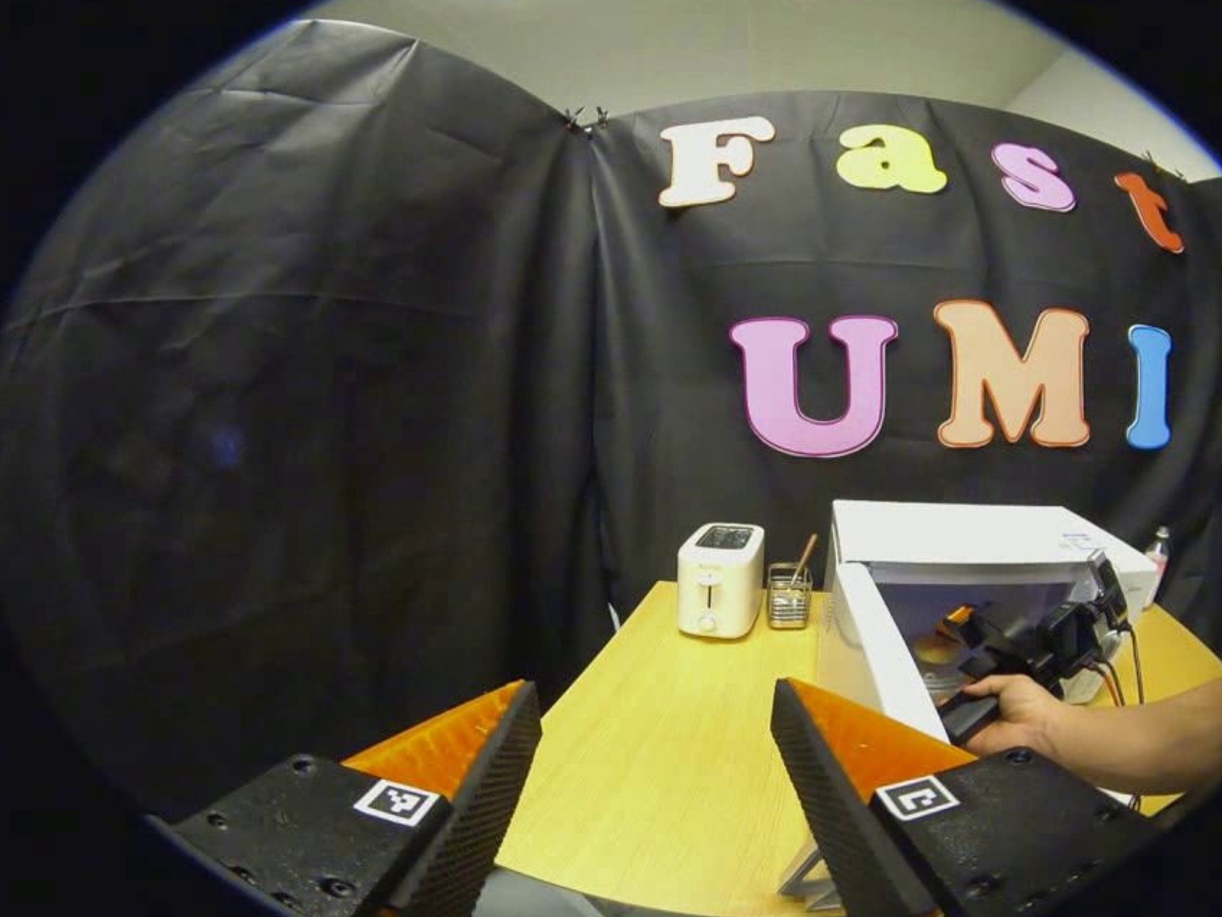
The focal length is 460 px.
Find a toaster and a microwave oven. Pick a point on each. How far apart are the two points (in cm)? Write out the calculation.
Toaster: pixel (719, 580), depth: about 64.6 cm
Microwave oven: pixel (973, 564), depth: about 37.7 cm
Offset across the image: about 23.6 cm
Depth offset = 64.6 - 37.7 = 26.9 cm
Straight-line distance = sqrt(offset across the image^2 + depth offset^2) = sqrt(23.6^2 + 26.9^2) = 35.8 cm
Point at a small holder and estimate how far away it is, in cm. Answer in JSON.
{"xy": [790, 600], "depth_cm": 70.9}
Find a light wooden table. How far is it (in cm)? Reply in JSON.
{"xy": [657, 764], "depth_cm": 40.7}
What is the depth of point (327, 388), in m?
0.434
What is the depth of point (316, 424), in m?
0.425
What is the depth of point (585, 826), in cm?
31.0
